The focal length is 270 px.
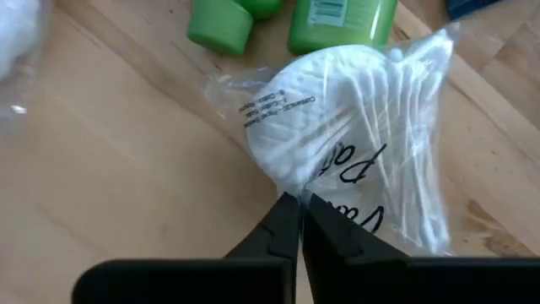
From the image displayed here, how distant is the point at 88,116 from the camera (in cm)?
12.5

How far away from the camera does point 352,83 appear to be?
10.3 centimetres

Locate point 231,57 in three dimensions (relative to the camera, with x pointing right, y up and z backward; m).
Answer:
(-0.020, 0.043, -0.124)

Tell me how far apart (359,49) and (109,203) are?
13.0cm

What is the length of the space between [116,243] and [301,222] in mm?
98

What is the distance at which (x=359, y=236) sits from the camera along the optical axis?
0.220ft

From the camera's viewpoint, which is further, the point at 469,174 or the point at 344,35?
the point at 469,174

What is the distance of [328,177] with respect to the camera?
0.111 meters

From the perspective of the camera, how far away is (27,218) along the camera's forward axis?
0.128 m

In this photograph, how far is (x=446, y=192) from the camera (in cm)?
13.3

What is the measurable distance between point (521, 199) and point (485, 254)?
0.032m

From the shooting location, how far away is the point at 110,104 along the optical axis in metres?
0.124

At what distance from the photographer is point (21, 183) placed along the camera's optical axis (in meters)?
0.127

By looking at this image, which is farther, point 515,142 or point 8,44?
point 515,142

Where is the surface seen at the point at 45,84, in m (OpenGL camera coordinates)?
(-0.104, 0.031, -0.123)

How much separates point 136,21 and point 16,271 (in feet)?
0.433

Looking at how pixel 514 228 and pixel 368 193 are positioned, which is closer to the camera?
pixel 368 193

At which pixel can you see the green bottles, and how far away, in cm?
[337, 29], 10.0 cm
